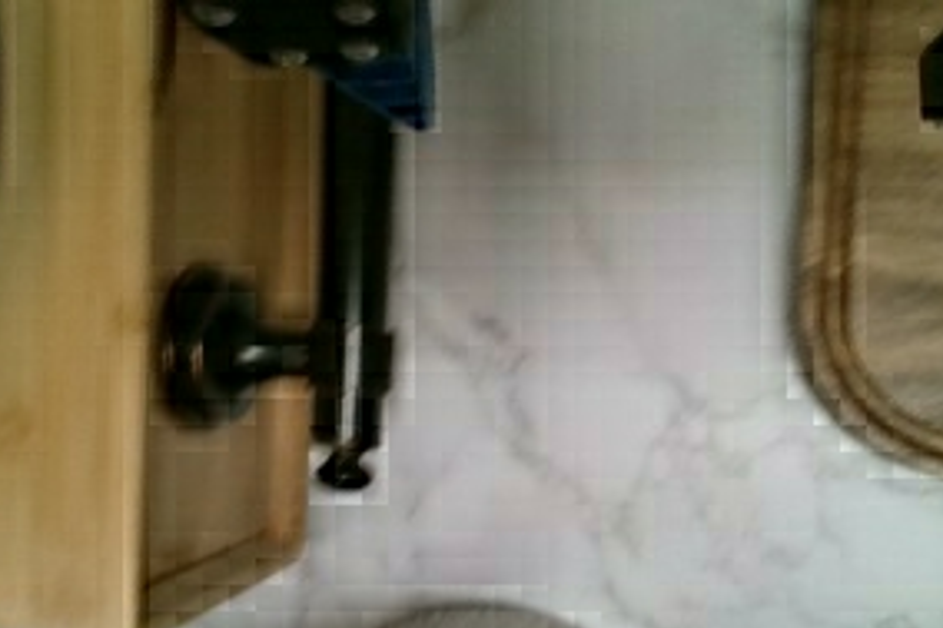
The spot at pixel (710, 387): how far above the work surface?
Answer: about 0.000m
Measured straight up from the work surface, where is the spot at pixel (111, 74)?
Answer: about 0.130m
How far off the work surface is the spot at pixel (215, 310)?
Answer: about 0.098m
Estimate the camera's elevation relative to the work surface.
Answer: about 0.368m
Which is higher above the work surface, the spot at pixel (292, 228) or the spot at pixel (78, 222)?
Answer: the spot at pixel (78, 222)
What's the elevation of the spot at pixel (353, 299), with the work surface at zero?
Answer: about 0.090m
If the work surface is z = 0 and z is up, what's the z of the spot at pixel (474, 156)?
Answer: about 0.000m
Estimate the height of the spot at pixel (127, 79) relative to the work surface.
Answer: about 0.130m
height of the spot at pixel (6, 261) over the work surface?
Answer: about 0.130m
